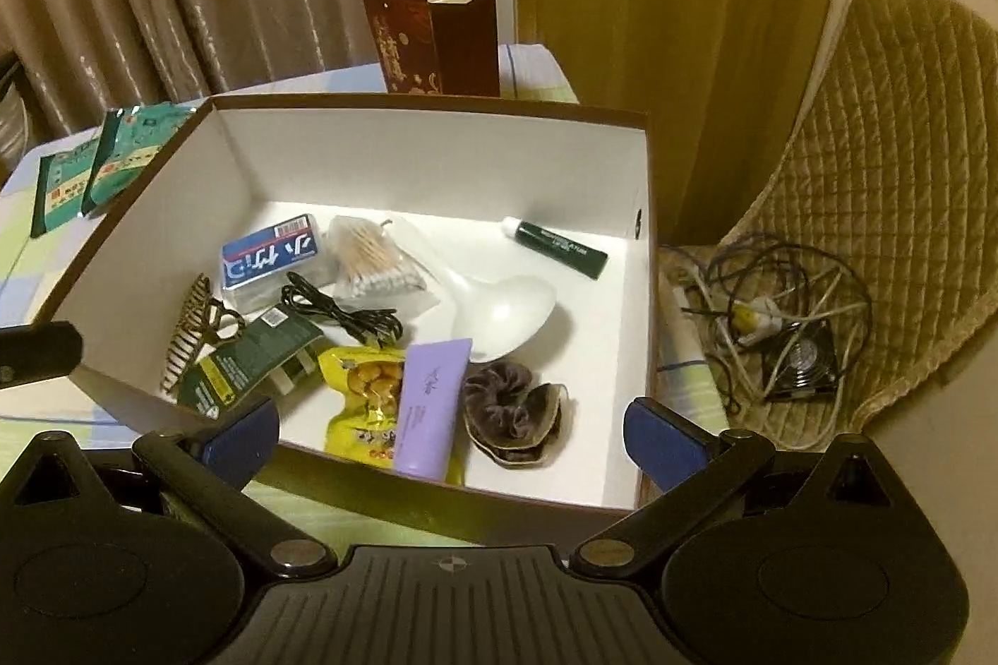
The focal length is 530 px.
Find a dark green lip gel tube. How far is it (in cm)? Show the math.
Pixel: (584, 259)
Endpoints: (503, 220), (603, 268)
Size in pixels = √((603 − 503)² + (268 − 220)²) = 111 px
Physical size ≈ 8.4 cm
Distance = focal length × physical size ÷ size in pixels = 530 × 8.4 ÷ 111 = 40.1 cm
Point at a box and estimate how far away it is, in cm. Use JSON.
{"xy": [431, 17], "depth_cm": 39.3}
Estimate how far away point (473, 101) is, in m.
0.334
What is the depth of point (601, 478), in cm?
28.5
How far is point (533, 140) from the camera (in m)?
0.346
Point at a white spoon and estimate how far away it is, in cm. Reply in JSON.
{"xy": [497, 316], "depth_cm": 34.9}
